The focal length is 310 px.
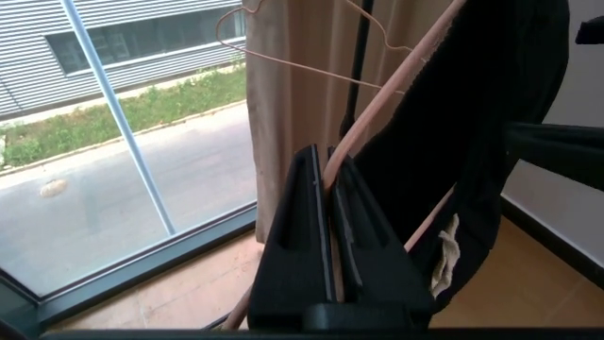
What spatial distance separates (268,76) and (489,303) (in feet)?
4.069

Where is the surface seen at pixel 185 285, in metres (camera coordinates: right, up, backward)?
(-0.462, -0.473, -1.259)

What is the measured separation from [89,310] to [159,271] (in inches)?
10.84

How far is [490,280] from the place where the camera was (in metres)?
1.314

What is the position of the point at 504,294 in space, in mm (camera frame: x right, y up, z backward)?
(856, -515, -1267)

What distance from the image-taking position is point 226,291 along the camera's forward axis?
4.085 ft

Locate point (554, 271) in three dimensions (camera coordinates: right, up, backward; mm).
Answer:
(1131, -447, -1347)

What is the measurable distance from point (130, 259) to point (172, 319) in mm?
329

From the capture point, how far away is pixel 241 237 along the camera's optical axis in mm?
1438

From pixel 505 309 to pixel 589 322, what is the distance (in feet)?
0.950

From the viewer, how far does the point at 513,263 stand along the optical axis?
1.376 metres

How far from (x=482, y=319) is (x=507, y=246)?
432mm

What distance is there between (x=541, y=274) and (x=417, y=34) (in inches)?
46.94

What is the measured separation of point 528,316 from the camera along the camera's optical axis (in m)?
1.197

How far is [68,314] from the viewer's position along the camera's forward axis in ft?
3.765

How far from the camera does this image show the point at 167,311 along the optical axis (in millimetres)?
1180

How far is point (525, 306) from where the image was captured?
4.034ft

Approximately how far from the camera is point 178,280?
1.277 metres
